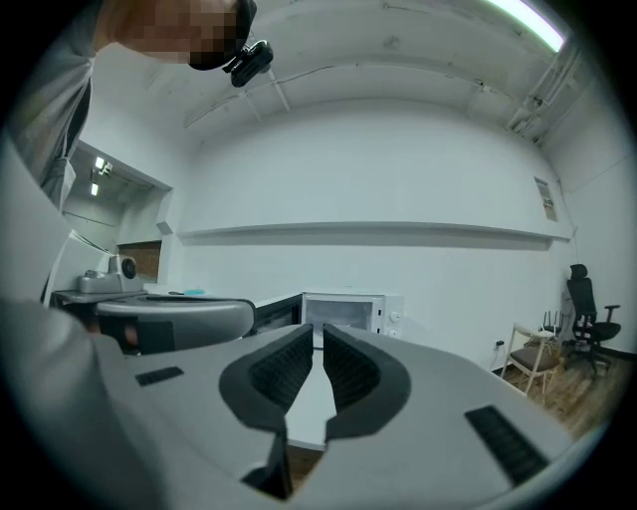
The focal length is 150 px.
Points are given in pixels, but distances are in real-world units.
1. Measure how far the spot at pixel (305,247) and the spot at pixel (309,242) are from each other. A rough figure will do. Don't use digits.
five centimetres
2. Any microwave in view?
yep
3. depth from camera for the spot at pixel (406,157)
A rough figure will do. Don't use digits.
one hundred three centimetres
